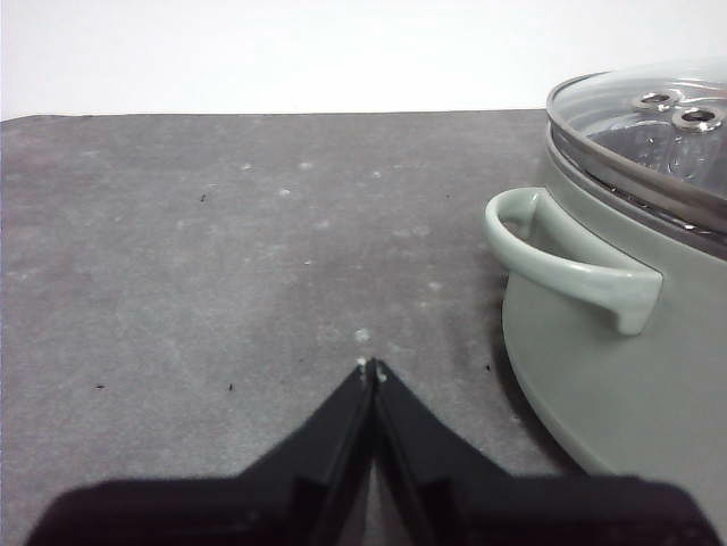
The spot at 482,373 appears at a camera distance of 0.301 m.
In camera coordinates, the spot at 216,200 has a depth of 0.496 m.
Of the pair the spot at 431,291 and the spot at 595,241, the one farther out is the spot at 431,291.
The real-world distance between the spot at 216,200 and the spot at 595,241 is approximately 0.393 m.
